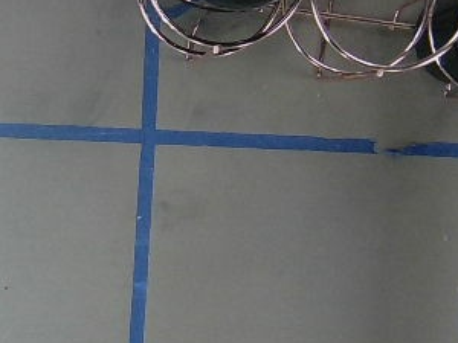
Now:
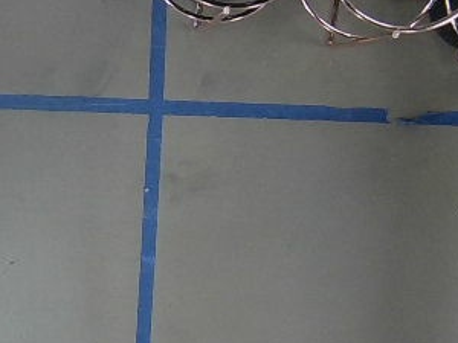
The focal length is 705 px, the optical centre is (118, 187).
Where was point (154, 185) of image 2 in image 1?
[147, 212]
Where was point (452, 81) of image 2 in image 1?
[438, 113]
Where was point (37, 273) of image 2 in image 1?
[31, 298]
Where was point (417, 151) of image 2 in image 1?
[403, 181]
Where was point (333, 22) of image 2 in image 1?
[321, 57]
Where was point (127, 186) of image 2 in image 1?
[120, 214]
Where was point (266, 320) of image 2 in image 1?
out of view
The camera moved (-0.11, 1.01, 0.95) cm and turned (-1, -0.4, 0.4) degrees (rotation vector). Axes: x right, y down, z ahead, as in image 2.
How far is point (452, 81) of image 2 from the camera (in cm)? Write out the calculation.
Same point in image 1: (438, 113)
Lens distortion: small
With the camera's turn undone = (438, 113) rotated by (1, 0.4, -0.4) degrees = (444, 98)
Disparity in y = 98 − 81 = 17 px
Pixels from centre = 98 − 187 = -89 px
Depth = (focal length × move down − pixels from centre × move ahead) / disparity = (705 × 1.01 − (-89) × 0.95) / 17 = (712.05 − (-84.55)) / 17 = 796.6 / 17 = 46.9 cm
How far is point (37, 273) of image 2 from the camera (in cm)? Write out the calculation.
Same point in image 1: (31, 298)
Lens distortion: small
With the camera's turn undone = (31, 298) rotated by (1, 0.4, -0.4) degrees = (37, 286)
Disparity in y = 286 − 273 = 13 px
Pixels from centre = 286 − 187 = 99 px
Depth = (focal length × move down − pixels from centre × move ahead) / disparity = (705 × 1.01 − 99 × 0.95) / 13 = (712.05 − 94.05) / 13 = 618 / 13 = 47.5 cm
